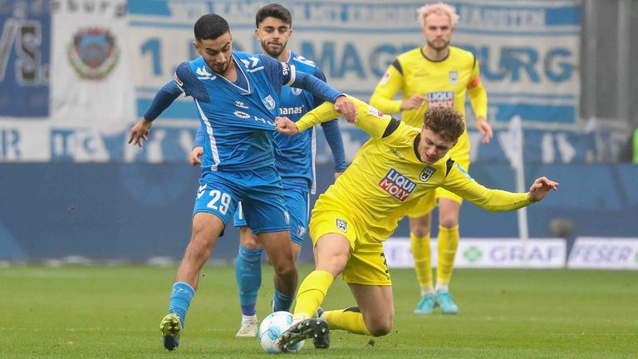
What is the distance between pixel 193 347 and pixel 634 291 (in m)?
14.3

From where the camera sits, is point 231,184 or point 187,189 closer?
point 231,184

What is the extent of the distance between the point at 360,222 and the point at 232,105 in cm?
117

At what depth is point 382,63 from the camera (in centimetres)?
4300

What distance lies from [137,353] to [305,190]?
406 centimetres

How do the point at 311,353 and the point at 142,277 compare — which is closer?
the point at 311,353

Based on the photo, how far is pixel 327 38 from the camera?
140 ft

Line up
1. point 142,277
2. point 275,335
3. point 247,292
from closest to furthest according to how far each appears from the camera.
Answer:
point 275,335 → point 247,292 → point 142,277

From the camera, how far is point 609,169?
38937mm

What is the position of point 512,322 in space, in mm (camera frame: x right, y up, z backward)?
(1655, -1221, -21453)

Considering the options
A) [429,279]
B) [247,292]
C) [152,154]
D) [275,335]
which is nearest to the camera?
[275,335]

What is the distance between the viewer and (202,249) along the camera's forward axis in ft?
50.5

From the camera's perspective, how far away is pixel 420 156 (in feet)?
52.7

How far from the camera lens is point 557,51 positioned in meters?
43.8

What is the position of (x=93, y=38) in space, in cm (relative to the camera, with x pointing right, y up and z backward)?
(-374, 234, -4153)

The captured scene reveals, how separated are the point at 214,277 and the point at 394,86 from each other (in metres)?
10.4

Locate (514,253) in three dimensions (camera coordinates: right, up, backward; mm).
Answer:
(3031, -1152, -38781)

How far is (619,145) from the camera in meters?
43.0

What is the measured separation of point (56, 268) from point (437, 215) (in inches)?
237

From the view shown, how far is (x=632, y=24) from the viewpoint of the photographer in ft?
146

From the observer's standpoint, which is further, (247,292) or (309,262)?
(309,262)

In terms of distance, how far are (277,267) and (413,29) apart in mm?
26355

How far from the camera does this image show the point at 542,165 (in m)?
39.0
